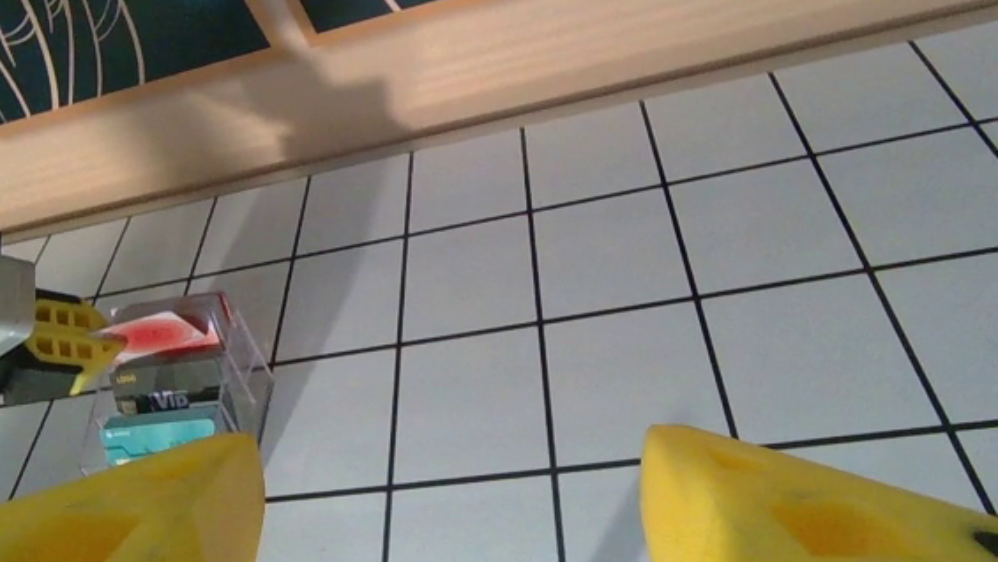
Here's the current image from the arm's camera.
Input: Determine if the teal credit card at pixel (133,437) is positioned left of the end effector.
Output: yes
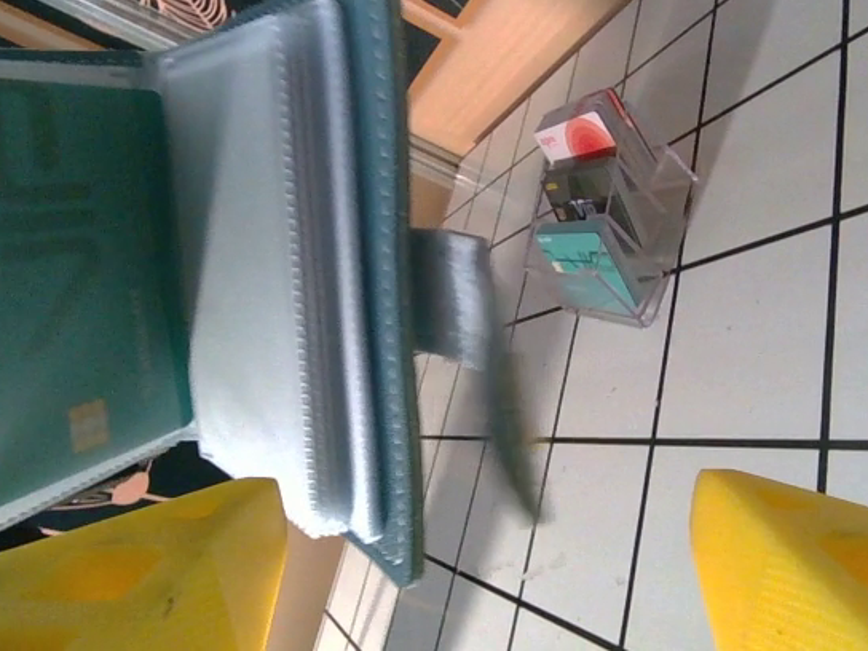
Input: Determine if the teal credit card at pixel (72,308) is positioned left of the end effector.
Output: yes
